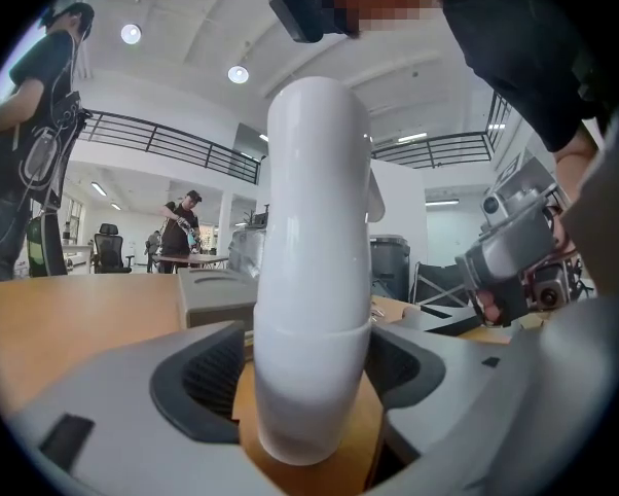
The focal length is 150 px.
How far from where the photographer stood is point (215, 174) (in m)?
4.398

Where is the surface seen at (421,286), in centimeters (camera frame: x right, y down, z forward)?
(125.1, 43.5, 151.2)

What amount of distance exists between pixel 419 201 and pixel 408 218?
1.201 ft

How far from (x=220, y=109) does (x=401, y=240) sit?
7.379 metres

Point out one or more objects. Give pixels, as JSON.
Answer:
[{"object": "bottle", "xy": [314, 263]}]

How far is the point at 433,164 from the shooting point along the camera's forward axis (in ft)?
11.964

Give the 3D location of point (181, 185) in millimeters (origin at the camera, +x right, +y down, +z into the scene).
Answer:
(-4177, -2035, 3953)

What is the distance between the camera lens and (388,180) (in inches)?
105.14

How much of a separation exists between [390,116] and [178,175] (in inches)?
358.35

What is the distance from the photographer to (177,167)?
3449mm

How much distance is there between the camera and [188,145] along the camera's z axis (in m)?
3.671

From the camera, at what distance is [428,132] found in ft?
18.512

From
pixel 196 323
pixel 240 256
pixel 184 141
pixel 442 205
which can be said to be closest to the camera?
pixel 196 323

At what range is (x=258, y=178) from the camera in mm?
5721

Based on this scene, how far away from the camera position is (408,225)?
2441 millimetres

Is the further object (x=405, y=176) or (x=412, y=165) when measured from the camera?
(x=412, y=165)

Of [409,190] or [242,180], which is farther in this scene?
[242,180]

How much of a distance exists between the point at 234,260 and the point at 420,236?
2.841 metres
